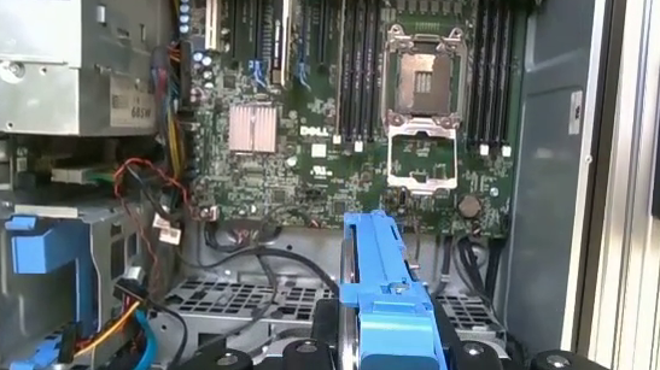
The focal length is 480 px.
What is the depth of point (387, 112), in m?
0.442
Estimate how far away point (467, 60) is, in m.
0.439
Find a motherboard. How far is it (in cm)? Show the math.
Position in the image: (352, 45)
Edges: (182, 47), (521, 66)
Apparent span = sqrt((521 - 182)^2 + (66 - 47)^2) = 340 px
Actual span: about 31.2 cm
Depth = focal length * actual span / apparent span = 480 * 31.2 / 340 = 44.0 cm
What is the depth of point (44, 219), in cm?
33.1
